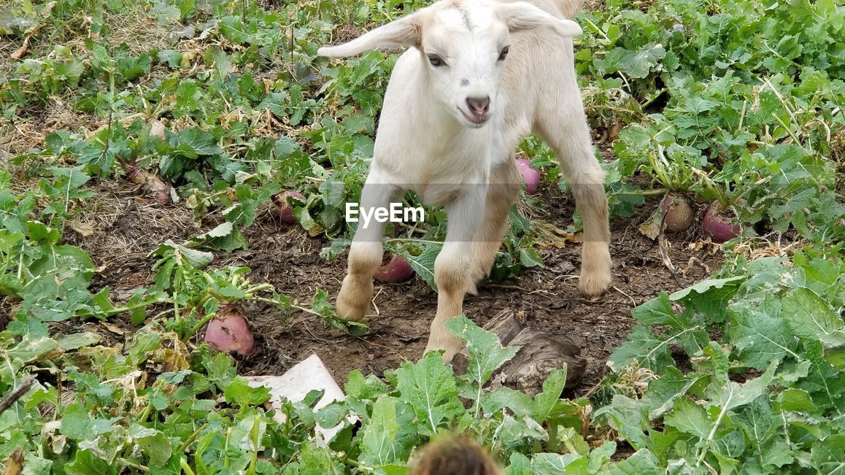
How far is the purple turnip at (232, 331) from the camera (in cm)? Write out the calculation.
Edges: (204, 338), (253, 338)
True span ≈ 20.9 cm
Span in the image = 253 - 204 = 49 px
Focal length ≈ 950 px
Depth = focal length * true span / span in the image = 950 * 20.9 / 49 = 405.2 cm
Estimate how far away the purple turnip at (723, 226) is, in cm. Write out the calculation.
Edges: (708, 205), (735, 237)
True span ≈ 21.9 cm
Span in the image = sqrt((735 - 708)^2 + (237 - 205)^2) = 42 px
Depth = focal length * true span / span in the image = 950 * 21.9 / 42 = 495.4 cm
